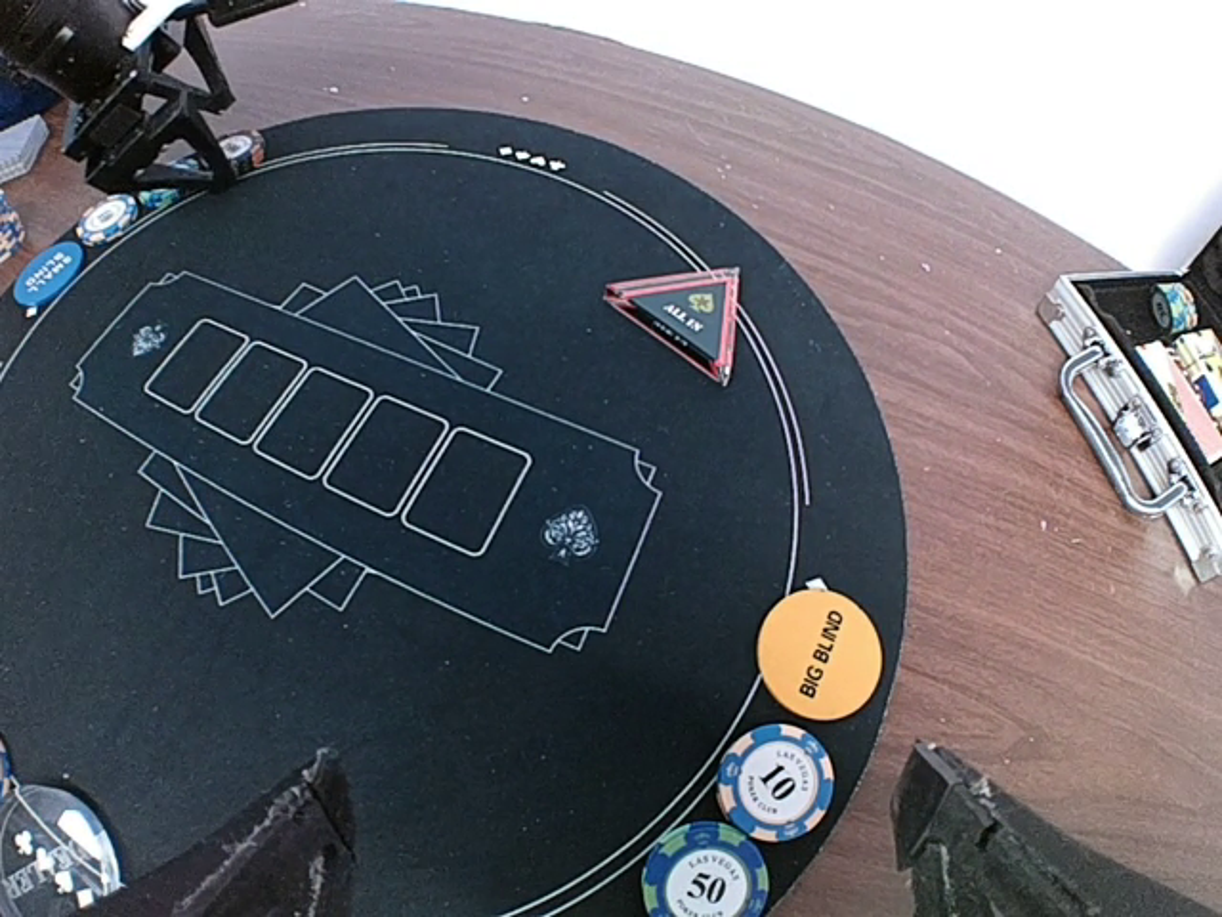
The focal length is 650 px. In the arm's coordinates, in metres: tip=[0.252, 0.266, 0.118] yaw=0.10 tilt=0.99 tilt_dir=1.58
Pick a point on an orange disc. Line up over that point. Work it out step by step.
Orange disc: at (821, 654)
Spot straight below the gripper: (587, 811)
Error right in the picture: about 0.083 m
Error up in the picture: about 0.052 m
Picture right, in the arm's axes = (cos(yaw), sin(yaw)) = (cos(0.10), sin(0.10)) = (0.995, 0.100)
Picture up, in the arm's axes = (-sin(yaw), cos(yaw)) = (-0.100, 0.995)
Move = error right * picture right + error up * picture up = 0.083 * (0.995, 0.100) + 0.052 * (-0.100, 0.995) = (0.077, 0.060) m
New position = tip + move = (0.252, 0.266) + (0.077, 0.060) = (0.329, 0.326) m
Distance to move = sqrt(0.077^2 + 0.060^2) = 0.098 m
Lined up before the move (within 0.02 m)? 0.098 >= 0.02, so no
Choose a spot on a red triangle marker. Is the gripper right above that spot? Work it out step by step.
Red triangle marker: at (682, 316)
Spot straight below the gripper: (587, 811)
Error right in the picture: about 0.039 m
Error up in the picture: about 0.201 m
Picture right, in the arm's axes = (cos(yaw), sin(yaw)) = (cos(0.10), sin(0.10)) = (0.995, 0.100)
Picture up, in the arm's axes = (-sin(yaw), cos(yaw)) = (-0.100, 0.995)
Move = error right * picture right + error up * picture up = 0.039 * (0.995, 0.100) + 0.201 * (-0.100, 0.995) = (0.019, 0.204) m
New position = tip + move = (0.252, 0.266) + (0.019, 0.204) = (0.271, 0.470) m
Distance to move = sqrt(0.019^2 + 0.204^2) = 0.205 m
Lined up (within 0.02 m)? 0.205 >= 0.02, so no
